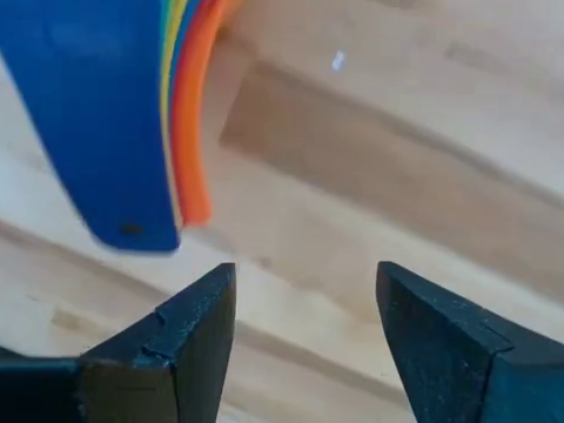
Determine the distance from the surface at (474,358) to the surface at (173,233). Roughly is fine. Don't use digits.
Three inches.

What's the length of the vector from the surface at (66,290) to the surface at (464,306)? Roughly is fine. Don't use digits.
Eight inches.

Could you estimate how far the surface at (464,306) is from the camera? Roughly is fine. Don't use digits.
Three inches.

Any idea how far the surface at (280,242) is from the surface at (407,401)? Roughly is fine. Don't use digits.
Five inches.

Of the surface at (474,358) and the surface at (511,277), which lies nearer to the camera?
The surface at (474,358).

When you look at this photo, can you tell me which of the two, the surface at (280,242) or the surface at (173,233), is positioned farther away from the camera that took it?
The surface at (280,242).

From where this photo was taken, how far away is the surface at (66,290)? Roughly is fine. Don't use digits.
Eight inches.

